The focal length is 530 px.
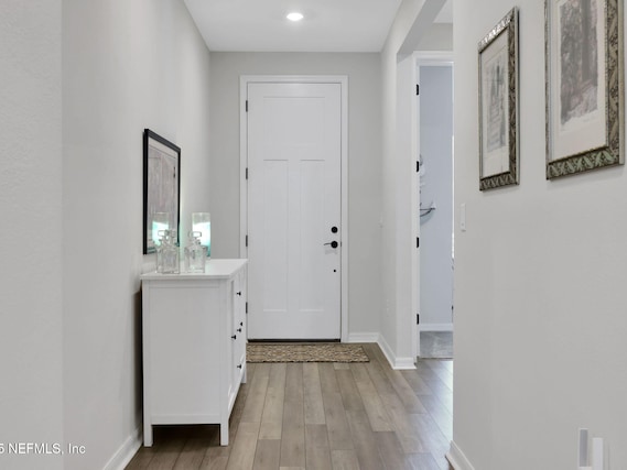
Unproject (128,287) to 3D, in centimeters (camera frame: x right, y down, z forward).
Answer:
(-91, 26, 261)

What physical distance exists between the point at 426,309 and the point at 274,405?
8.53ft

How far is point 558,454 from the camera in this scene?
58.5 inches

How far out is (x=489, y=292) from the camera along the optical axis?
205cm

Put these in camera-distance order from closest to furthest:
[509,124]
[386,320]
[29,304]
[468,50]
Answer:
[29,304] → [509,124] → [468,50] → [386,320]

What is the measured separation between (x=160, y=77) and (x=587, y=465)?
9.59 feet

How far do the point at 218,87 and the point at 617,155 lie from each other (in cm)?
437

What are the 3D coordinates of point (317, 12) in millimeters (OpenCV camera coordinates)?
(34, -1716, 4109)

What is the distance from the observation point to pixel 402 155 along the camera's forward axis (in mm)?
4192

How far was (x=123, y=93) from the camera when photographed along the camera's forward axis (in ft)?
8.35

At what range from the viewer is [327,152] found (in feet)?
16.7

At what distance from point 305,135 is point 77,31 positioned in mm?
3188

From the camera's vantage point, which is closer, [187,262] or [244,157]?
[187,262]

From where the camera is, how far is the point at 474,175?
89.4 inches

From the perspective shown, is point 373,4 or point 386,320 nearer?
point 373,4

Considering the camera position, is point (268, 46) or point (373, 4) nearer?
point (373, 4)

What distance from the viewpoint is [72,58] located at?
1.98m

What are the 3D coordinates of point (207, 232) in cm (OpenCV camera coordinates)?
(-81, -2, 408)

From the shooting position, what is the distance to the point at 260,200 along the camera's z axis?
16.7 feet

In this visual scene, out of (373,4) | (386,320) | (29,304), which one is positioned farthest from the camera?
(386,320)

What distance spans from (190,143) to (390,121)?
1.67 m

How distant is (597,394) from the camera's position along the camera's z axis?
128cm

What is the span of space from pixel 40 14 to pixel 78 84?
1.08 metres
